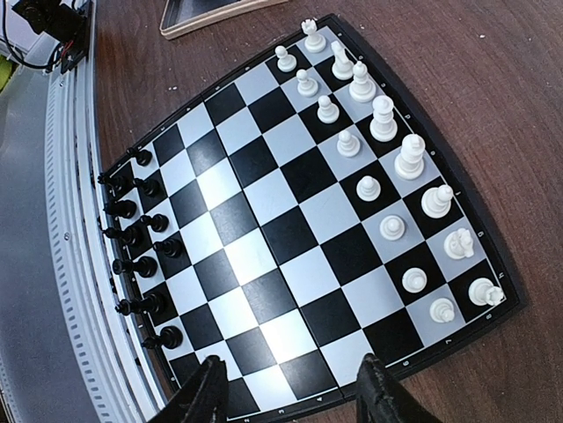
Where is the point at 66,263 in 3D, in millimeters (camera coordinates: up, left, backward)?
(-67, 271, -297)

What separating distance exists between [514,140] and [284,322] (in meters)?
0.222

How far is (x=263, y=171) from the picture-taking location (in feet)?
0.718

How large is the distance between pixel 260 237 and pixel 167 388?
0.586ft

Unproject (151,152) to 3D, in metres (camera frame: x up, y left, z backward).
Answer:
(0.053, 0.126, -0.258)

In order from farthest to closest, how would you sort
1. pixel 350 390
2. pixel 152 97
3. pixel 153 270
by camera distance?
1. pixel 152 97
2. pixel 153 270
3. pixel 350 390

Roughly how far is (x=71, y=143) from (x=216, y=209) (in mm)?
282

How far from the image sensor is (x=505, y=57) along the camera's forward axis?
7.46 inches

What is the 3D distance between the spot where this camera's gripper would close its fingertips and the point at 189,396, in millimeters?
39

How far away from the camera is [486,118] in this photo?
19.0 centimetres

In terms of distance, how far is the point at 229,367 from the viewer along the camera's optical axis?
20.3 centimetres

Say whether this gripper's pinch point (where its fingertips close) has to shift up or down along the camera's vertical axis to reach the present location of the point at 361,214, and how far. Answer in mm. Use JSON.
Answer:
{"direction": "up", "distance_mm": 51}

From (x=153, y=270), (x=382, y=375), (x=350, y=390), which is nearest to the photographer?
(x=382, y=375)

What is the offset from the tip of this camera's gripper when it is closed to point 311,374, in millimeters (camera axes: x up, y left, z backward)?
(-59, -16, -93)

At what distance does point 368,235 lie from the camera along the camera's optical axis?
0.189 meters

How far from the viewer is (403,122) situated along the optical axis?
19.4 cm

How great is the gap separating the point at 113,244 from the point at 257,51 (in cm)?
24.5

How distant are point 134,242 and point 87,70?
1.063 feet

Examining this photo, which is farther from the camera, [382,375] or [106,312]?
[106,312]

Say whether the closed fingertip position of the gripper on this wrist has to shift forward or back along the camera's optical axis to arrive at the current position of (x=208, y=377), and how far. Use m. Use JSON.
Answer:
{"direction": "back", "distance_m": 0.017}

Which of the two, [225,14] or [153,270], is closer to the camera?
[153,270]

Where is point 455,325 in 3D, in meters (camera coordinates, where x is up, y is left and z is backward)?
(-0.075, -0.110, -0.163)

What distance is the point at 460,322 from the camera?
0.162 m

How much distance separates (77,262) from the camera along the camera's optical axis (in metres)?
0.287

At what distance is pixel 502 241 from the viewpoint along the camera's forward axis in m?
0.175

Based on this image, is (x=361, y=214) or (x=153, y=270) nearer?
(x=361, y=214)

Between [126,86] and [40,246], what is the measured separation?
0.255 meters
